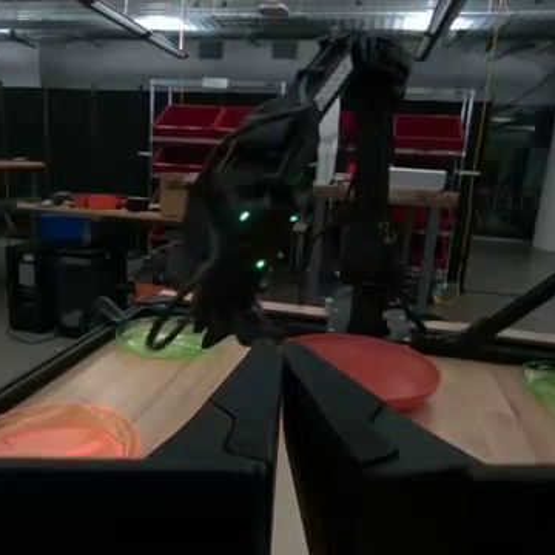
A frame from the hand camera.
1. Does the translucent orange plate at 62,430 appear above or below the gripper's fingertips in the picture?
below
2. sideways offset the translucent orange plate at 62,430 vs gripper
left: 17.8 centimeters
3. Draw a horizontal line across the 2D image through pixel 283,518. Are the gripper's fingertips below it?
no
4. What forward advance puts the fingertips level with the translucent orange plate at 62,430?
roughly 28.8 centimeters
